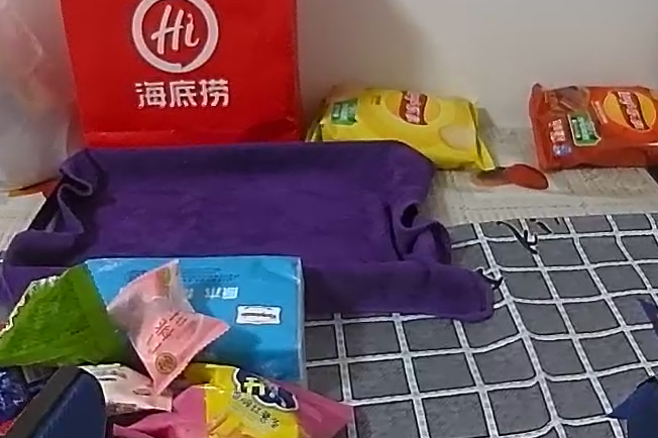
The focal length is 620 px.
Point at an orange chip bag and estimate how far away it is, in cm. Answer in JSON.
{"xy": [580, 123], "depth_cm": 65.6}
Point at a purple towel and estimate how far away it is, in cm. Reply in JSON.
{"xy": [339, 209], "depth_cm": 56.0}
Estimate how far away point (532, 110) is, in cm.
70.5
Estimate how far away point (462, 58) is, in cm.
70.2
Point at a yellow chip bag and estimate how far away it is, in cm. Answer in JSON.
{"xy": [440, 127], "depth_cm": 64.5}
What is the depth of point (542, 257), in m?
0.50
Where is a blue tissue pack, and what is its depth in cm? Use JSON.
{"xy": [254, 296], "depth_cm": 37.7}
